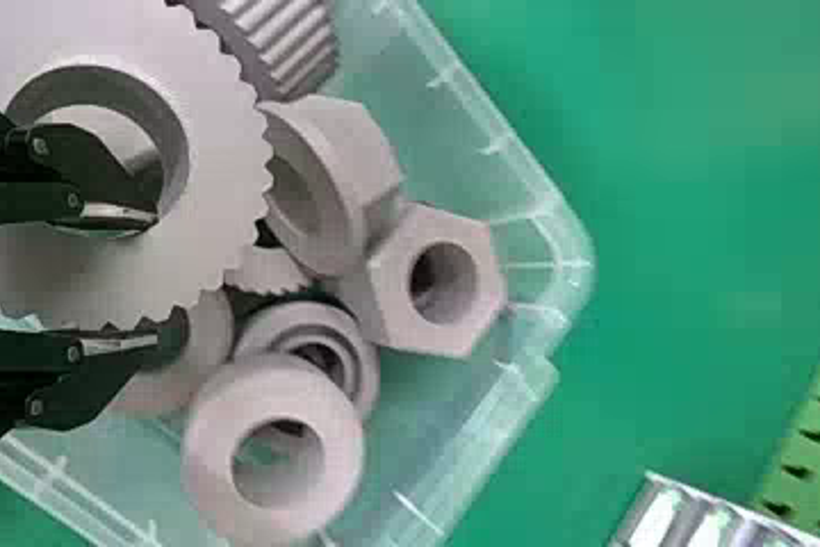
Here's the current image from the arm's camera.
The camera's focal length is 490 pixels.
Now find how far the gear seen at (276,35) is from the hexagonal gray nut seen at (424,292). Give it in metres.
0.192 metres.

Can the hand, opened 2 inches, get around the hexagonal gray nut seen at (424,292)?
No.

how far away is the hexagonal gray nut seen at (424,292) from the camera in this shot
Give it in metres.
0.355 metres.

